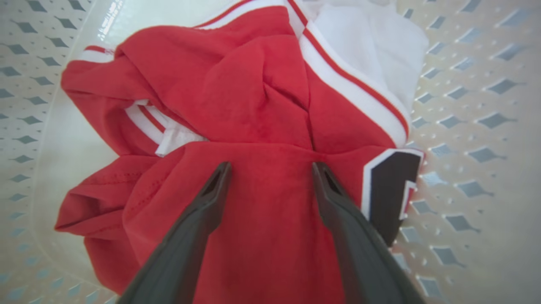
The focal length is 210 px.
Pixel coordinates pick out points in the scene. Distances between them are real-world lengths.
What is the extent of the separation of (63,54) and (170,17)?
72 millimetres

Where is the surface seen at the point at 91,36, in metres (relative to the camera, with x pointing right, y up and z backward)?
(-0.118, 0.082, -0.123)

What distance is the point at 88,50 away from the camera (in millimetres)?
123

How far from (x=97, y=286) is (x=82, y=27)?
0.176 m

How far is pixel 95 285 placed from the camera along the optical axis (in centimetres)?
13.8

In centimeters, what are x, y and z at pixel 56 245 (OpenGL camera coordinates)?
(-15.5, -6.0, -13.4)

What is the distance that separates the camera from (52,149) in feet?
0.416

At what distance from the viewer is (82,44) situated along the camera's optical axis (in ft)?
0.395

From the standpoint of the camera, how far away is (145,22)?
13.9 cm

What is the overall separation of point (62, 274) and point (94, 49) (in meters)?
0.154

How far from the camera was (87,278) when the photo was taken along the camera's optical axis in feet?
0.453

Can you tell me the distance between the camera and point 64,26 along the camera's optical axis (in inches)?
4.27

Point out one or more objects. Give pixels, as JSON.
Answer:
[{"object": "dark numeral", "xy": [389, 189]}]

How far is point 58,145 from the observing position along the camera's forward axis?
0.129 m
